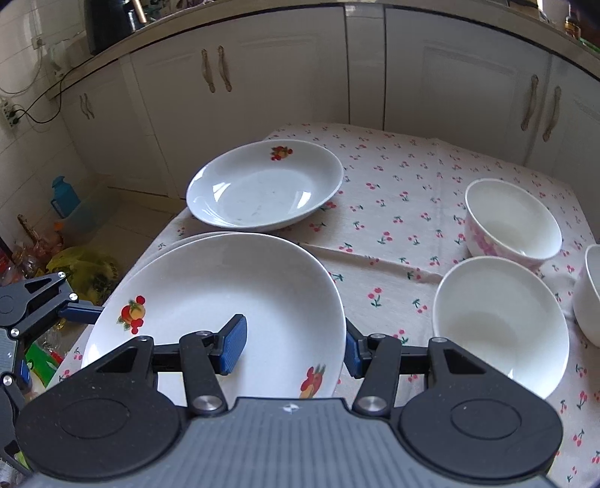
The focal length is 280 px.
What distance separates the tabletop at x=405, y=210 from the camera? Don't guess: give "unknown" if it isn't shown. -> 292 millimeters
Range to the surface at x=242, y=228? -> 257 millimeters
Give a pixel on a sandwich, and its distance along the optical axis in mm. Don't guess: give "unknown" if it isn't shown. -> unknown
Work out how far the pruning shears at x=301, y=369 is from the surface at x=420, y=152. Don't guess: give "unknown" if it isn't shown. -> unknown
